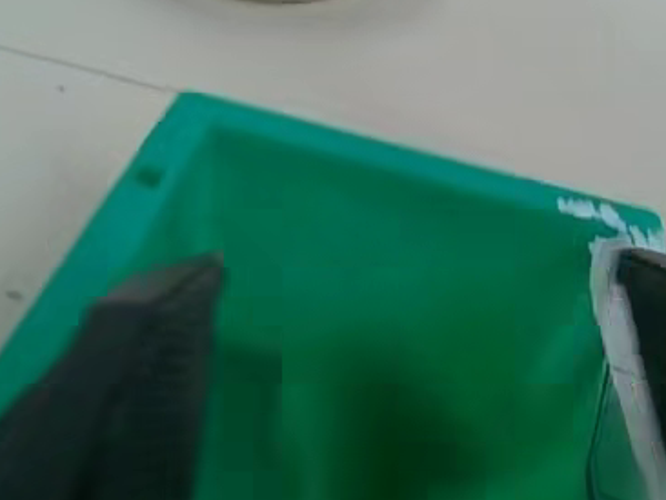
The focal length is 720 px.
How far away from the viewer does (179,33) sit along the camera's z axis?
36.6 cm

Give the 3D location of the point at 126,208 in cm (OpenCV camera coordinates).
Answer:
(-4.1, -0.9, 14.8)

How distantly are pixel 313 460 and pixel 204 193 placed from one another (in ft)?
0.250

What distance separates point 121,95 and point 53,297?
21.3 cm

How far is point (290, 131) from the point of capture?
0.547 ft

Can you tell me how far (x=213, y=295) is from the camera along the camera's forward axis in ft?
0.330

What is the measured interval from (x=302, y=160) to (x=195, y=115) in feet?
0.088

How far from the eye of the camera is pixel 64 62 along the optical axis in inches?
13.03

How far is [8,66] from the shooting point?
1.054ft

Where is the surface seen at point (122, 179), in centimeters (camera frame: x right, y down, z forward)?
(-4.4, -1.5, 15.4)

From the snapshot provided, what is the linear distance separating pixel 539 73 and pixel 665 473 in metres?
0.342

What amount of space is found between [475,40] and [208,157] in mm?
291

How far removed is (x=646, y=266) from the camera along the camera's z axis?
91mm

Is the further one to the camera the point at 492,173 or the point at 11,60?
the point at 11,60

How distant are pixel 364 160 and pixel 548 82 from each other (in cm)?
27.2

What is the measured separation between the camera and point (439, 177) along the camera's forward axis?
0.161m

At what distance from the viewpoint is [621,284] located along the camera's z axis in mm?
101

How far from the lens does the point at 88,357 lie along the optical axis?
7.0 centimetres

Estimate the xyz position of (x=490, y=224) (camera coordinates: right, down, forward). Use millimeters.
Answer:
(36, -6, 161)
